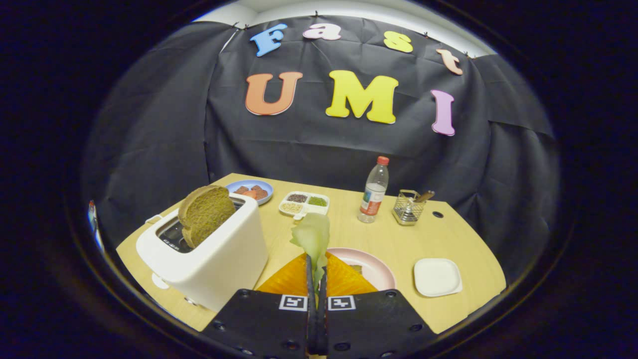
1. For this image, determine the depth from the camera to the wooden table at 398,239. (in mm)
roughly 415mm
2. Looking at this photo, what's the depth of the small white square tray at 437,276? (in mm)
roughly 239mm
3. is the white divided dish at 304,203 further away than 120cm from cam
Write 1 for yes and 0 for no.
0
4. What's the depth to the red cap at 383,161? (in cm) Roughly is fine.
roughly 43cm
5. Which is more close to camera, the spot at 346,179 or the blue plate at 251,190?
the blue plate at 251,190
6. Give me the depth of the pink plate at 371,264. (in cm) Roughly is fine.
roughly 29cm
